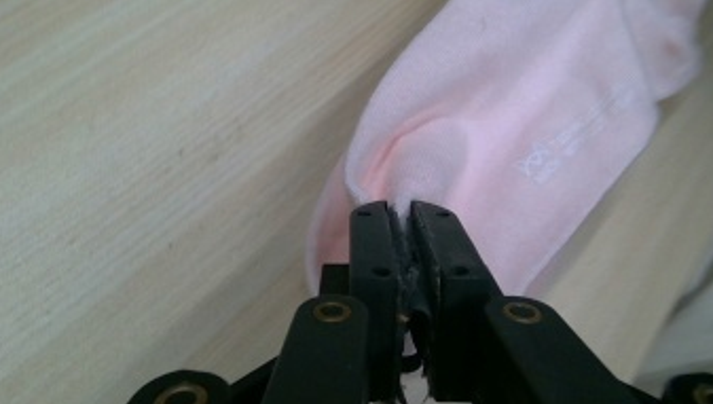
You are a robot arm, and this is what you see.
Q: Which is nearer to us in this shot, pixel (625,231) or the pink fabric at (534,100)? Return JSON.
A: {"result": "pink fabric at (534,100)"}
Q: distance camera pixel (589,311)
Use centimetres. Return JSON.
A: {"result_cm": 15.3}
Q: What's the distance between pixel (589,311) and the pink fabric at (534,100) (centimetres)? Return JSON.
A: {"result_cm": 7.5}
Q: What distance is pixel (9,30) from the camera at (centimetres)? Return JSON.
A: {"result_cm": 14.1}
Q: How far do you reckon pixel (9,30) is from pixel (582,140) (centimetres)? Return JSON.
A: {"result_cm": 17.5}
